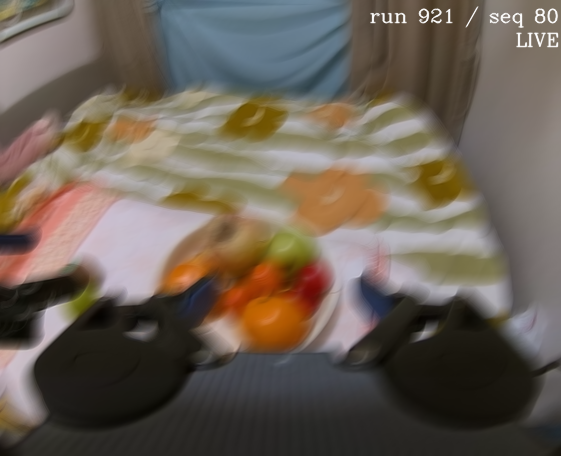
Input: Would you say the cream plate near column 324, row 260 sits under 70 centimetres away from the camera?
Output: Yep.
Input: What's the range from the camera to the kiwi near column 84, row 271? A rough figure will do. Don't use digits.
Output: Twenty-seven centimetres.
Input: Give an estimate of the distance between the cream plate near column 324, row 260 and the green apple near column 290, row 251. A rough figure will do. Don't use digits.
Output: Four centimetres.
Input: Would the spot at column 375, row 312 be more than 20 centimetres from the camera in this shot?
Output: Nope.
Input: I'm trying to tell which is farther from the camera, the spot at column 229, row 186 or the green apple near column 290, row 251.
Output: The spot at column 229, row 186.
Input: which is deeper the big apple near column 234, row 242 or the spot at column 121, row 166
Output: The spot at column 121, row 166.
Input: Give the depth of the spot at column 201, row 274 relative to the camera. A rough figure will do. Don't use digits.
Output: Twenty-five centimetres.
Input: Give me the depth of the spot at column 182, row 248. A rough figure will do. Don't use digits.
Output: Thirty-one centimetres.
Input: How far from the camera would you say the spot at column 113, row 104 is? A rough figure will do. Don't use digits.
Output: One hundred twelve centimetres.
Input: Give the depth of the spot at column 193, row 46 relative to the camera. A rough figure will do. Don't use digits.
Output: One hundred twenty-eight centimetres.
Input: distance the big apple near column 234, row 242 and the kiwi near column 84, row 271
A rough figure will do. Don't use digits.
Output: Twenty-two centimetres.
